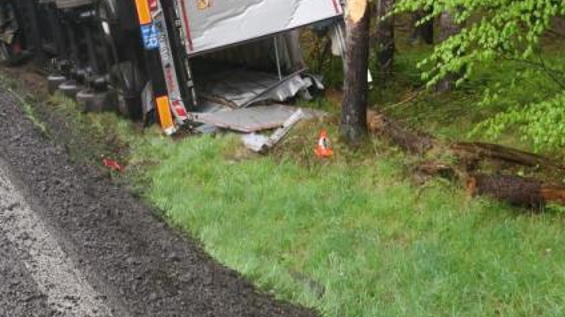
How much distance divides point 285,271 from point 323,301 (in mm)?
511

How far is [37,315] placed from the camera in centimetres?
471

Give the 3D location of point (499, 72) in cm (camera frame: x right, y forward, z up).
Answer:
(283, 1149, 115)

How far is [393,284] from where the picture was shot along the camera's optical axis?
5524 mm

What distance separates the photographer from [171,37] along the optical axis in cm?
940

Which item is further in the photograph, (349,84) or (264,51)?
(264,51)

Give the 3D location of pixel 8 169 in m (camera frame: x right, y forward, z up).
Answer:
(-2.50, 7.47, -0.11)

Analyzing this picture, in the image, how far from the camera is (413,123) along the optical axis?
1015cm

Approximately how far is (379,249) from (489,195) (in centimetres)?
146

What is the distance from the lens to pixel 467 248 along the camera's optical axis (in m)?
6.14

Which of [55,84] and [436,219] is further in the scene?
[55,84]

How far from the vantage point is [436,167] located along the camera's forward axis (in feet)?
25.5

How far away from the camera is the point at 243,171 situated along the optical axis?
7.88m

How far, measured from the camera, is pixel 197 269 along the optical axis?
18.5ft

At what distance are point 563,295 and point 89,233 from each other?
3172 millimetres

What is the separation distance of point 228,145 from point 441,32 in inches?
165

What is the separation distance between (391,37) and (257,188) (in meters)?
5.04

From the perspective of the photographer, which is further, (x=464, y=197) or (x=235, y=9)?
(x=235, y=9)

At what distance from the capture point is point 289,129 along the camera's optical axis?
358 inches

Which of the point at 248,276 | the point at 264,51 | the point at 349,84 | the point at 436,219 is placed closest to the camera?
the point at 248,276

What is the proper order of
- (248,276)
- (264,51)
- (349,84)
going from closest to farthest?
(248,276)
(349,84)
(264,51)

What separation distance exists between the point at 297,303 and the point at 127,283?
1.07 metres

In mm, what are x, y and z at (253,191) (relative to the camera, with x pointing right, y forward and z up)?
(-254, 7300, -280)
